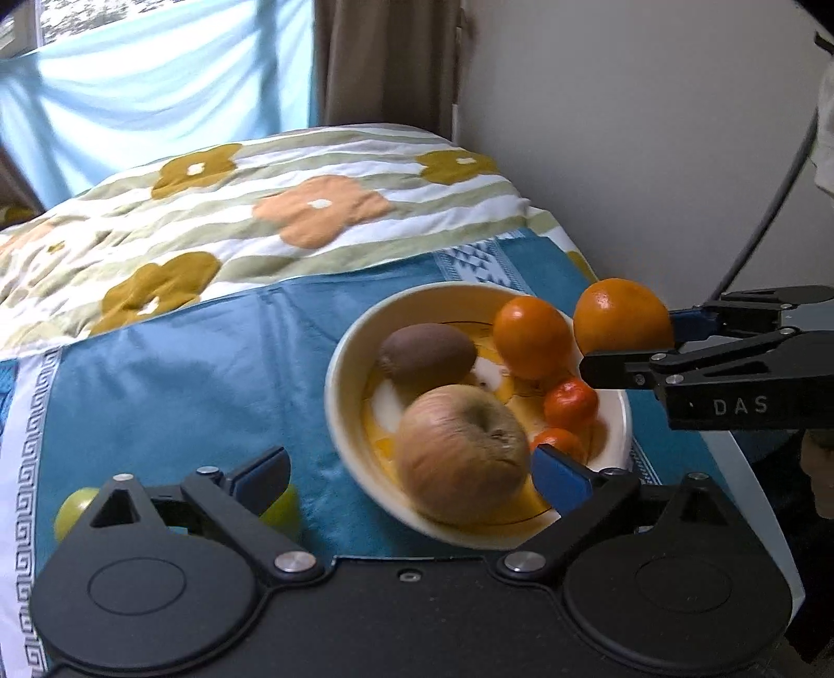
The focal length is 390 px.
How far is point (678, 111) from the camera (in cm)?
52.4
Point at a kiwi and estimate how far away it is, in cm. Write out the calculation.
Pixel: (424, 356)
Opposite edges: (381, 369), (473, 343)
Apparent size = √((473 − 381)² + (369 − 343)²) = 96 px
Real size ≈ 6.4 cm
Depth = focal length × real size / apparent size = 390 × 6.4 / 96 = 26.0 cm
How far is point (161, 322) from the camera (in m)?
0.301
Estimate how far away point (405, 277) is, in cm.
35.8
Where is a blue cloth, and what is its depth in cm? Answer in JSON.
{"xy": [181, 79], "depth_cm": 93.5}
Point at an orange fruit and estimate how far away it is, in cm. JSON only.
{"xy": [618, 314], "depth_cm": 17.6}
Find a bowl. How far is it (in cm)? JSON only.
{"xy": [363, 406], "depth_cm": 25.6}
